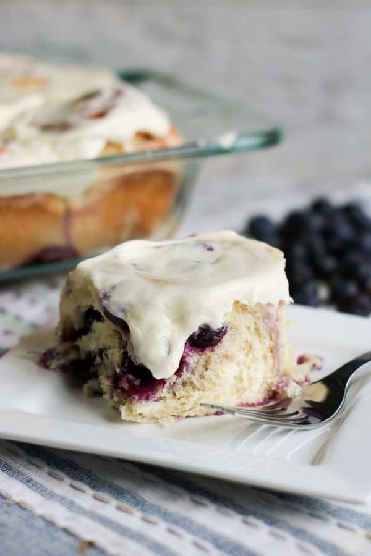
**So how far away from us is the blueberry near (206, 336) in this picture? No need to be exact.**
Around 399 millimetres

**How far is pixel (312, 391) from where the picture was taken? No need to be exact.**
Around 413 millimetres

**quick q: the fork tine near (264, 418) under 200 millimetres from the cam? Answer yes or no.**
No

**the depth at the cream cheese frosting near (182, 288)? No need to be exact.**
Around 399 millimetres

**What's the depth to pixel (106, 283)? No need to be exact.**
Around 407 millimetres

**What distance is pixel (308, 427) from the camera at? No need to be exact.**
Around 386 millimetres

**Measure how far the blueberry near (206, 336) and the cream cheese frosting near (182, 288) are from each other. No need to be exact.**
Around 19 millimetres

